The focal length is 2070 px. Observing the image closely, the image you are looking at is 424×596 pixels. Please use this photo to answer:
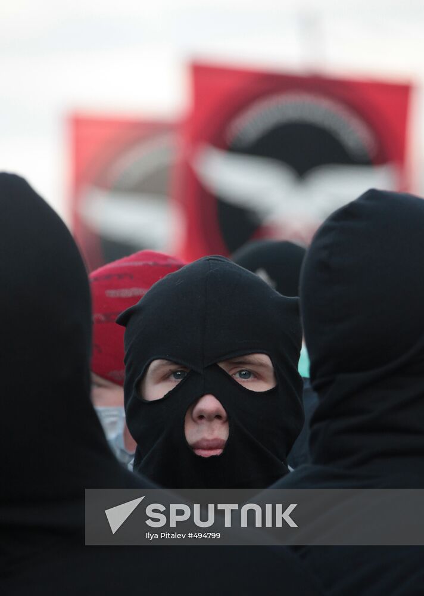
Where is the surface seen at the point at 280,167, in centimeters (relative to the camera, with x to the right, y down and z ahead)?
(62, -119, 1883)

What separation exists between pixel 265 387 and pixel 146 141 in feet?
71.5

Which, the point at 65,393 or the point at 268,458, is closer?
the point at 65,393

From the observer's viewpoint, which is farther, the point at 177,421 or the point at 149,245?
the point at 149,245

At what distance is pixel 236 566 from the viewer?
358cm

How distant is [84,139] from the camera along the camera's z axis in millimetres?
24687

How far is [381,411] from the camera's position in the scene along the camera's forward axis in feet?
12.7

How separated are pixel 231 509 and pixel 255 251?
4975 millimetres

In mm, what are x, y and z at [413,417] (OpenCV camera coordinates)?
(376, 223, 3863)

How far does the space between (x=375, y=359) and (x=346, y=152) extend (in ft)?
48.9

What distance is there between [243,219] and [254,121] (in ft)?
2.96

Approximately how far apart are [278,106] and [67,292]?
15.1 m

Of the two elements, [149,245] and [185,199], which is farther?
[149,245]

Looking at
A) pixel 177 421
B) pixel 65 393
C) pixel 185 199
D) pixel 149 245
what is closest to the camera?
pixel 65 393

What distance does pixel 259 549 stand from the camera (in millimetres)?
3650

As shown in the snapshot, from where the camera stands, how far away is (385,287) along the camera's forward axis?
13.0ft

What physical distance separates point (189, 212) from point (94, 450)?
14.6m

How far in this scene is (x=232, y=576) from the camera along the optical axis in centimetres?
354

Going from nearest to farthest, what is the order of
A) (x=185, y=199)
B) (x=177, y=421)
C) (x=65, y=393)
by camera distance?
(x=65, y=393)
(x=177, y=421)
(x=185, y=199)

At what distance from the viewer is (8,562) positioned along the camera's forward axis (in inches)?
138

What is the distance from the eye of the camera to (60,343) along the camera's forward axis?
358 cm

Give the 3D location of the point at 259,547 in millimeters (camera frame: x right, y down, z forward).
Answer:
(85, 440, 3658)

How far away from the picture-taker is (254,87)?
61.0ft
